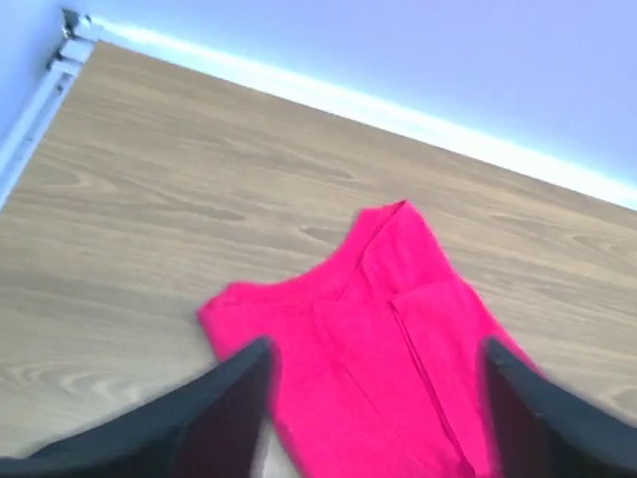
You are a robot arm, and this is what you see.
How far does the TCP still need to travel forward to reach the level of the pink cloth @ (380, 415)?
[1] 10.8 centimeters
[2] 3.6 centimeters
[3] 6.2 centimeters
1
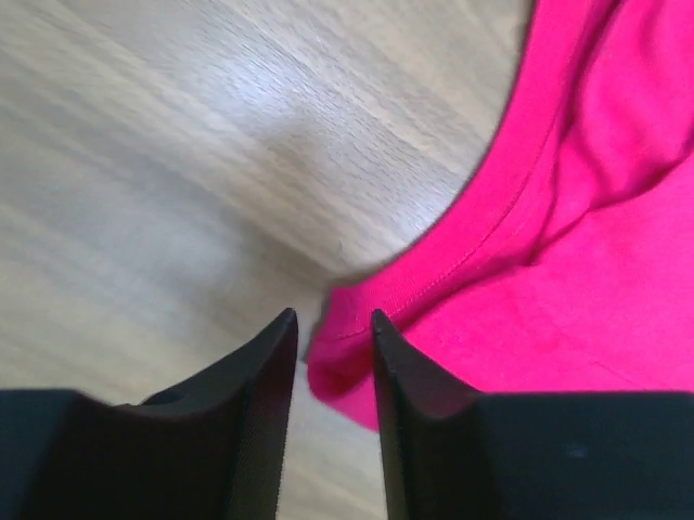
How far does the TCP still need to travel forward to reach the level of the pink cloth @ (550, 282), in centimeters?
2.5 centimeters
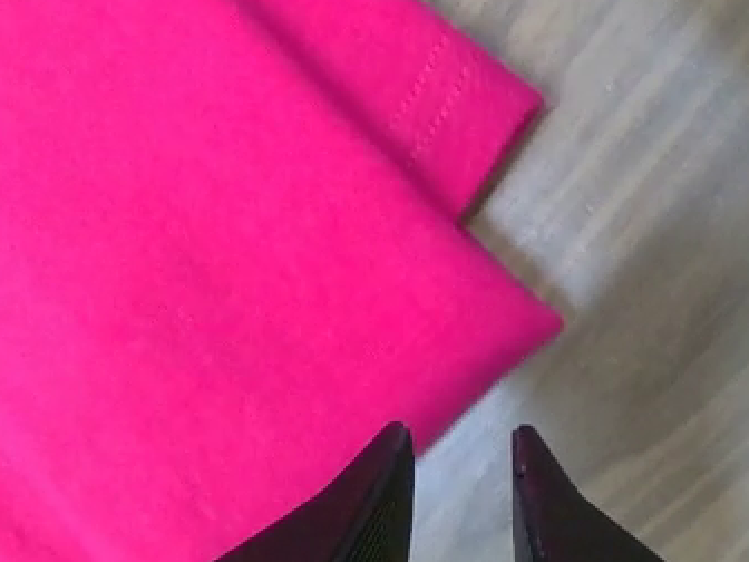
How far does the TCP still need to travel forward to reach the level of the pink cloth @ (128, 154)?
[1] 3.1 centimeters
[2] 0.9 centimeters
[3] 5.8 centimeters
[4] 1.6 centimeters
3
